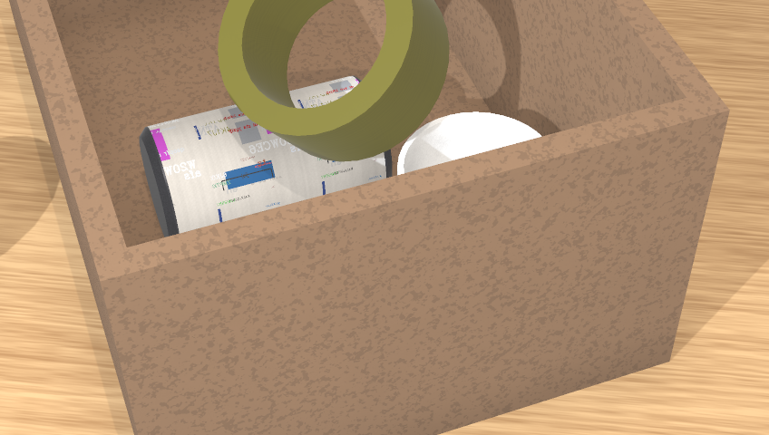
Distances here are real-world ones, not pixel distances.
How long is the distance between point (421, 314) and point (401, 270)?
34 mm

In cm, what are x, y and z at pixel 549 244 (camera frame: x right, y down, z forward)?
(7.0, 1.1, 58.1)

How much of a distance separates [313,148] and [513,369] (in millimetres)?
143

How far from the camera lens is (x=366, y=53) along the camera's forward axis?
33.14 inches

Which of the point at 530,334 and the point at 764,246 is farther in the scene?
the point at 764,246

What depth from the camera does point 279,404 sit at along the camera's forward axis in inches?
23.38

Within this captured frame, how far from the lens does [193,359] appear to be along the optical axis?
551 millimetres

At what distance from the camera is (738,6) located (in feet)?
2.868

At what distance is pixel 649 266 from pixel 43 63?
0.281 m

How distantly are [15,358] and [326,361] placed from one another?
0.192 meters

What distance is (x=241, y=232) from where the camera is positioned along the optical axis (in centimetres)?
51.6

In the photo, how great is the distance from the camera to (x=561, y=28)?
671 mm

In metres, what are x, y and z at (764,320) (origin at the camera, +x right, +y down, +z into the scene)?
(0.194, 0.053, 0.702)

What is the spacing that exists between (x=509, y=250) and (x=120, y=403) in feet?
0.717

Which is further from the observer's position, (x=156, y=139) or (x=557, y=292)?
(x=156, y=139)

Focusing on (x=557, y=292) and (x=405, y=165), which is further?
(x=405, y=165)

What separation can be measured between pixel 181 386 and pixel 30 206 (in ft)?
0.792

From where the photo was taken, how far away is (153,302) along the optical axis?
0.519 metres

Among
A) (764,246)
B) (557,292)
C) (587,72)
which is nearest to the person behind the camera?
(557,292)

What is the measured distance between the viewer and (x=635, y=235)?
598 millimetres

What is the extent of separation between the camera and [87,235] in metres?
0.516

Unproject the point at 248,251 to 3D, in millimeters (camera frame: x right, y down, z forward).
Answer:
(-51, 13, 517)

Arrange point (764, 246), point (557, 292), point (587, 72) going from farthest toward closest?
1. point (764, 246)
2. point (587, 72)
3. point (557, 292)
